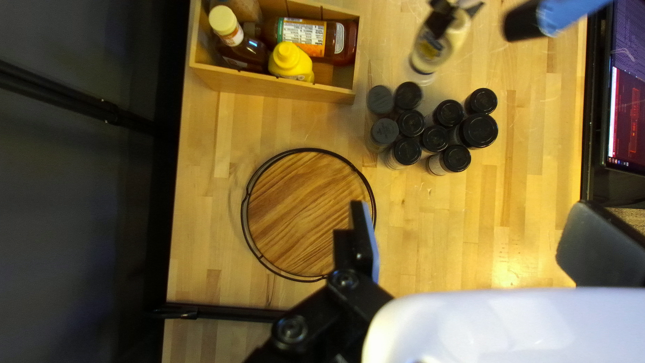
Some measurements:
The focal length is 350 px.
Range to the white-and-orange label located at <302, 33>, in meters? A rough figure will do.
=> Maybe 0.57 m.
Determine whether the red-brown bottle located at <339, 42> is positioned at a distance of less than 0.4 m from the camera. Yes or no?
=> no
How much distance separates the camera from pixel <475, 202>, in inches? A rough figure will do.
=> Its depth is about 26 in.
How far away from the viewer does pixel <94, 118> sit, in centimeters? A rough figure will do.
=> Maybe 67 cm.
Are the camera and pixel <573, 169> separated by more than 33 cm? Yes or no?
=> yes
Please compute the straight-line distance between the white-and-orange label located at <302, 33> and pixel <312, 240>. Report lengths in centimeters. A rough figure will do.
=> Somewhere around 35 cm.
